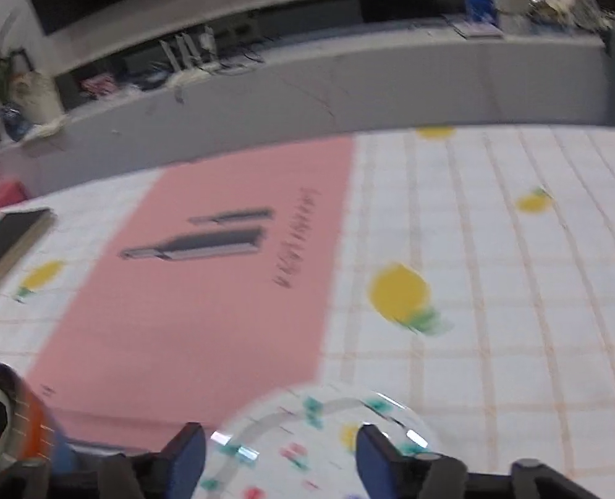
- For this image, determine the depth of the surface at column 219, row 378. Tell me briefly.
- The depth is 0.338 meters.
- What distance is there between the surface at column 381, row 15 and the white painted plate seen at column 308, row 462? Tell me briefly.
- Just about 1.739 meters.
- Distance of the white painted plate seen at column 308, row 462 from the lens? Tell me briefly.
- Looks like 0.245 meters.
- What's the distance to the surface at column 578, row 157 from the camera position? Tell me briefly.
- It's roughly 0.495 meters from the lens.
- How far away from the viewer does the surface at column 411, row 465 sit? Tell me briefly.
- Maybe 0.089 meters.
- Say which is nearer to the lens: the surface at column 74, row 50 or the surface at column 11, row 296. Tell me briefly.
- Closer: the surface at column 11, row 296
